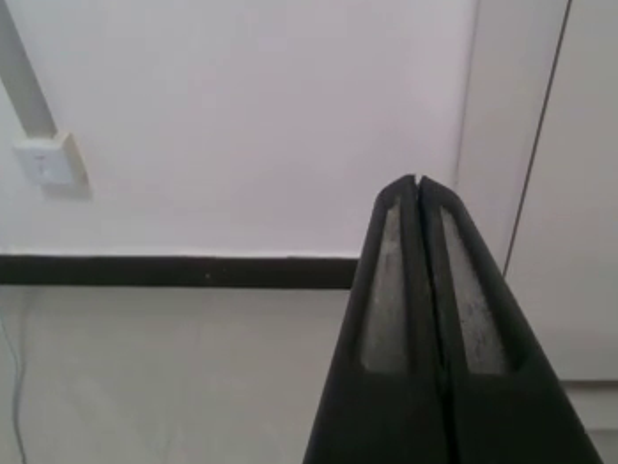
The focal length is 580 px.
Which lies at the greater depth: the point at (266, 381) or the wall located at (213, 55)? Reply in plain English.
The point at (266, 381), it's more distant.

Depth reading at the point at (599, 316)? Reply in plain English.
52.3 centimeters, roughly.

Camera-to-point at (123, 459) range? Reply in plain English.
About 71.9 centimeters.

